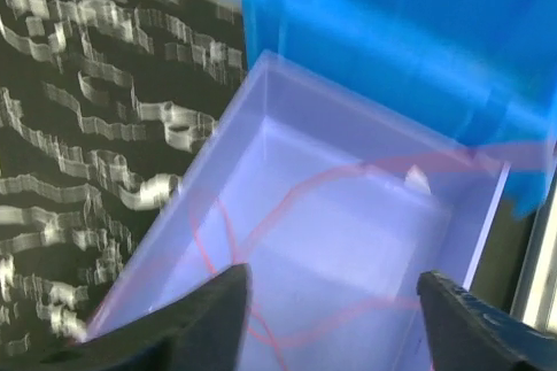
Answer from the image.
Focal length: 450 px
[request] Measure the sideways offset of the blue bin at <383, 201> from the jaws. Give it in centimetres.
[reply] 3.2 centimetres to the right to line up with the blue bin at <383, 201>.
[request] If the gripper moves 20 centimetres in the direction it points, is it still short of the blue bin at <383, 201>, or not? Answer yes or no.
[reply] no
